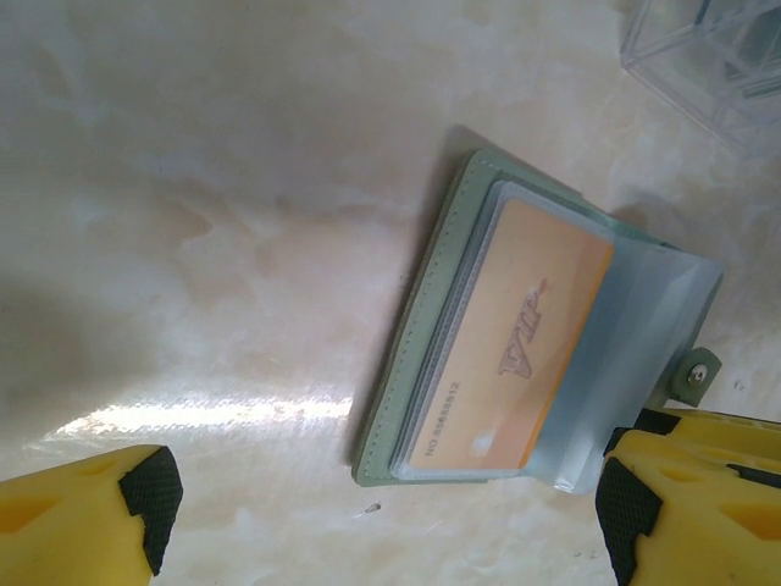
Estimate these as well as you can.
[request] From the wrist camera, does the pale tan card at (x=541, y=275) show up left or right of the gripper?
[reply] Right
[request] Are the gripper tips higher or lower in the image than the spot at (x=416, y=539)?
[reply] Higher
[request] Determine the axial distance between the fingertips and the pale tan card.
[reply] ~2.7 inches
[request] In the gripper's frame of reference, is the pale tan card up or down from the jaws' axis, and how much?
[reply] Up by 0.5 inches
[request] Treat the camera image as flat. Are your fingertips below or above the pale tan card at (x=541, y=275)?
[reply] Below
